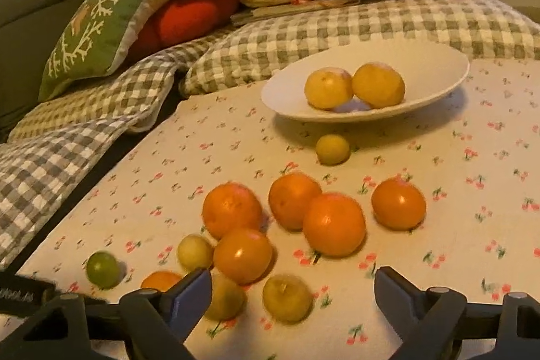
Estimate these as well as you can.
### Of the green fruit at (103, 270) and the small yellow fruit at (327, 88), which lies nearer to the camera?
The green fruit.

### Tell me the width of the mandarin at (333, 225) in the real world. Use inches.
1.4 inches.

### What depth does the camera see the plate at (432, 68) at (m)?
0.342 metres.

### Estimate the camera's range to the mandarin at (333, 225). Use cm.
20.2 centimetres.

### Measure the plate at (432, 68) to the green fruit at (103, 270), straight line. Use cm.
36.0 centimetres.

